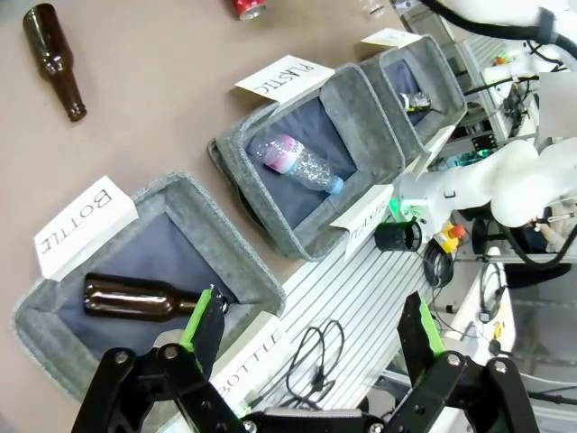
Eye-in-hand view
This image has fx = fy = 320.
**Question:** What's the camera depth reading for the CAN basket seen at <444, 71>?
(A) 29 inches
(B) 78 inches
(C) 128 inches
(D) 47 inches
**Answer:** A

**Question:** what's the real distance pixel <307, 144> to the CAN basket seen at <444, 71>
(A) 13 inches
(B) 19 inches
**Answer:** B

**Question:** Estimate how far from the lens pixel <163, 201> is.
(A) 11 inches
(B) 17 inches
**Answer:** B

**Question:** Is pixel <172, 271> in front of pixel <307, 144>, as seen from the camera?
(A) No
(B) Yes
**Answer:** B

**Question:** Depth-wise, which is further back, pixel <217, 408> or pixel <121, 52>?
(A) pixel <121, 52>
(B) pixel <217, 408>
**Answer:** A

**Question:** How far from the camera would you say pixel <271, 96> is?
(A) 97 inches
(B) 30 inches
(C) 17 inches
(D) 54 inches
**Answer:** C

**Question:** If I'm looking through this camera, how far away is pixel <255, 318>?
(A) 36 inches
(B) 74 inches
(C) 8 inches
(D) 17 inches
**Answer:** D

